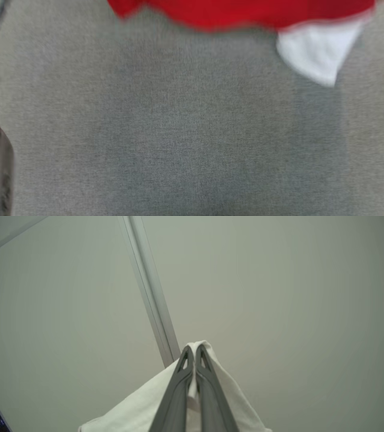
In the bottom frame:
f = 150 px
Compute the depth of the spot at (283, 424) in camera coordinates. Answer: Roughly 41.4 cm.
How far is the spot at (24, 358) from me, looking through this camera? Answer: 46.4 cm from the camera.
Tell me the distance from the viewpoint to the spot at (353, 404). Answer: Roughly 38.0 cm from the viewpoint.
